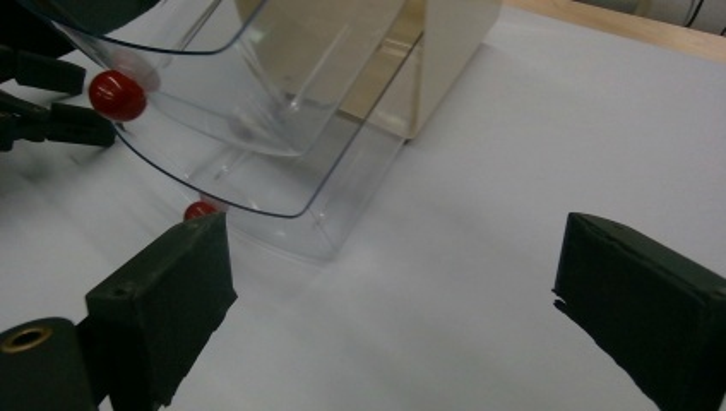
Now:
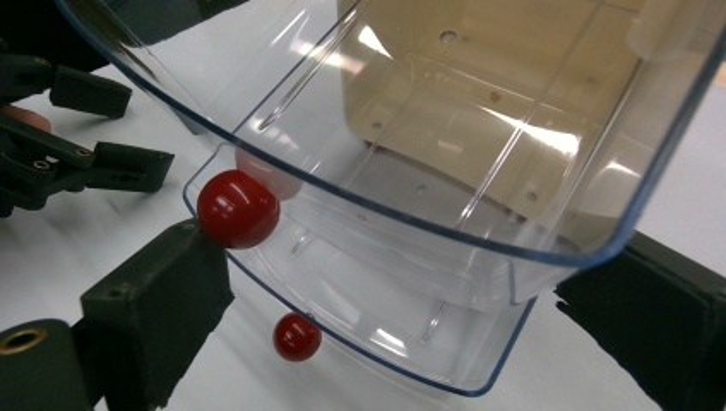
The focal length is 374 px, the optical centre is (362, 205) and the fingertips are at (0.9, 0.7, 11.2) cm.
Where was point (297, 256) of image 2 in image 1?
[219, 180]
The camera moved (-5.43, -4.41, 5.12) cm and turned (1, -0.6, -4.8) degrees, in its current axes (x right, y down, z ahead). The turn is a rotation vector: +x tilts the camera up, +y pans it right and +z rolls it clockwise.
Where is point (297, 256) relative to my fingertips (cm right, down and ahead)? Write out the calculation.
Match in image 1: (219, 180)
Lens distortion: small
Corrected for the turn = (219, 180) rotated by (-1, 0.6, 4.8) degrees = (226, 175)
Parallax in y = 175 - 256 = -81 px
Pixels from centre = 175 - 205 = -30 px
Depth = (focal length * move down - pixels from centre * move ahead) / parallax = (374 * (-4.41) - (-30) * 5.12) / (-81) = (-1649.34 - (-153.6)) / (-81) = -1495.74 / (-81) = 18.5 cm
Right of the camera = (x - centre x) * depth / focal length = (297 - 362) * 18.5 / 374 = -3.2 cm
Down from the camera = (y - centre y) * depth / focal length = (256 - 205) * 18.5 / 374 = 2.5 cm
From the fingertips = (right, down, depth) - fingertips = (-3.2, 2.5, 18.5) - (0.9, 0.7, 11.2) = (-4.1, 1.8, 7.3) cm
Would closing now pinch that exact spot? no
